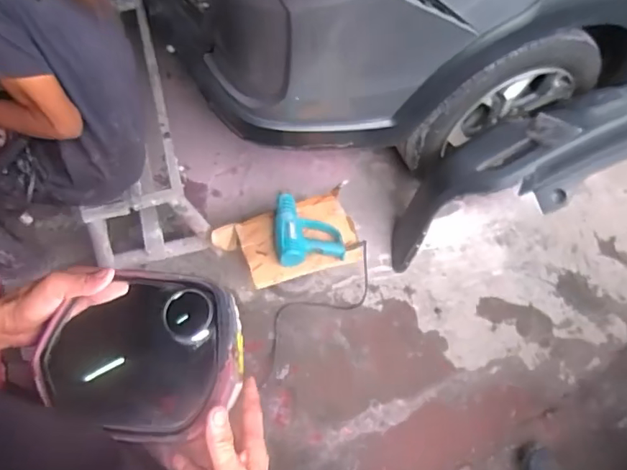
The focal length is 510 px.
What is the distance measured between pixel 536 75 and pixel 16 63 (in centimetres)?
126.3

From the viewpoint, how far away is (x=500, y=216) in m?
1.75

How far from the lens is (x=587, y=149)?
4.192ft

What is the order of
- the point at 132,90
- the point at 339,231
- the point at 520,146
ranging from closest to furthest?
1. the point at 132,90
2. the point at 520,146
3. the point at 339,231

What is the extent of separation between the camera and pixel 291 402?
1.41 meters

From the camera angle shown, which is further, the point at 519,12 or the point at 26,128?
the point at 519,12

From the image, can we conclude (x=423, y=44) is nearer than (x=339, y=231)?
Yes

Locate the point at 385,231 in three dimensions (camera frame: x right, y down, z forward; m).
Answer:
(0.235, -0.013, 1.657)

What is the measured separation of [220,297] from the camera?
521 mm

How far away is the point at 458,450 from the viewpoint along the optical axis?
54.50 inches

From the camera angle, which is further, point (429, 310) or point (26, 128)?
point (429, 310)

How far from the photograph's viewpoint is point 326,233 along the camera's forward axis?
1.45 m

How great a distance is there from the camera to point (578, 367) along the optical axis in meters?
1.50

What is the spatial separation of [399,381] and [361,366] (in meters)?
0.12

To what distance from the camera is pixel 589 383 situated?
4.843 feet

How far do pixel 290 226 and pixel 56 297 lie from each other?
0.91 meters

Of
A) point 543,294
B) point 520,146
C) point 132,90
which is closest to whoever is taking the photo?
point 132,90

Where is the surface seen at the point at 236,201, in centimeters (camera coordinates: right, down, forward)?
(-26.2, -11.3, 171.8)

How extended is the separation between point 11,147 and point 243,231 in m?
0.60

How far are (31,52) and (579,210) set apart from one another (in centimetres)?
165.8

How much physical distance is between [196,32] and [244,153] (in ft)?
1.63

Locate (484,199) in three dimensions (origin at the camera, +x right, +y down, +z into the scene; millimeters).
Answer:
(595, -123, 1772)

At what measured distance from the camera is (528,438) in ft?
4.60
